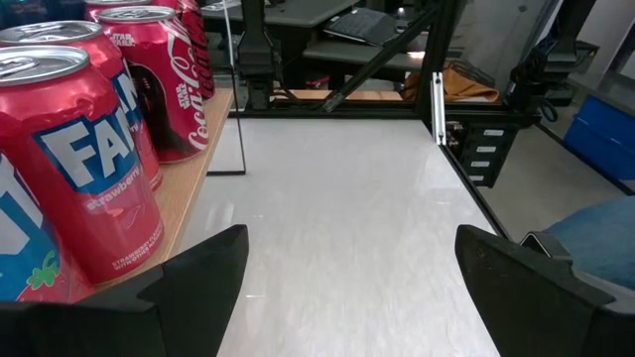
Which sits further from the lens, the spot at (596,113) or the spot at (57,200)?
[a] the spot at (596,113)
[b] the spot at (57,200)
a
Of the spot at (33,134) and the spot at (586,128), which lies nearer to the camera?
[a] the spot at (33,134)
[b] the spot at (586,128)
a
I'd like the distance from the camera to the spot at (22,224).
[a] 0.076 metres
[b] 0.112 metres
b
Depth of the spot at (157,154) from the viewer?
[a] 0.271 metres
[b] 0.404 metres
[c] 0.182 metres
a
